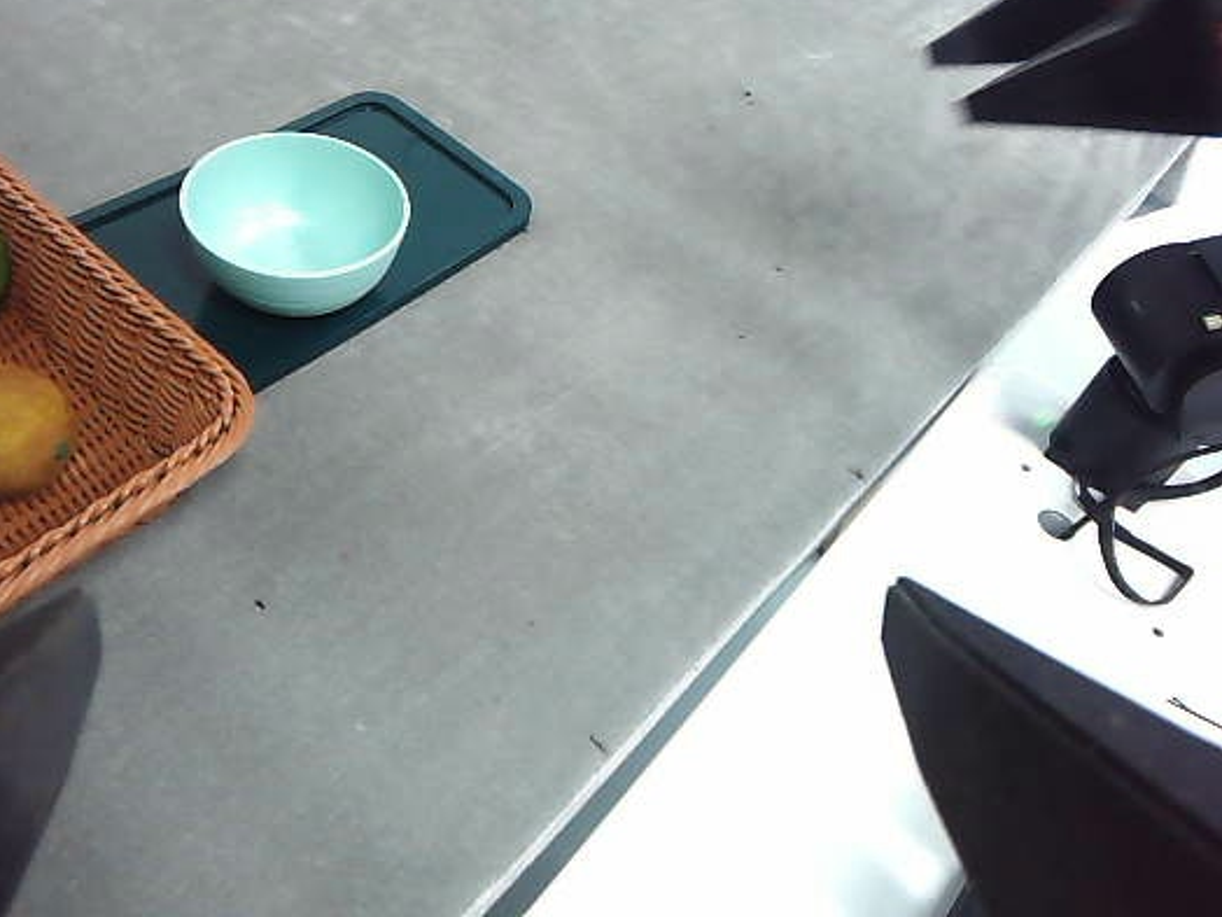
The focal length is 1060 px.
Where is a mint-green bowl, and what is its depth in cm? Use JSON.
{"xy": [295, 215], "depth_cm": 62.7}
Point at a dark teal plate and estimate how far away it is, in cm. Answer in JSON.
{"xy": [469, 206], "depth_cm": 67.1}
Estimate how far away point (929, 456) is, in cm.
58.7
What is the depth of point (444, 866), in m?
0.41
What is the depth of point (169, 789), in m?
0.41
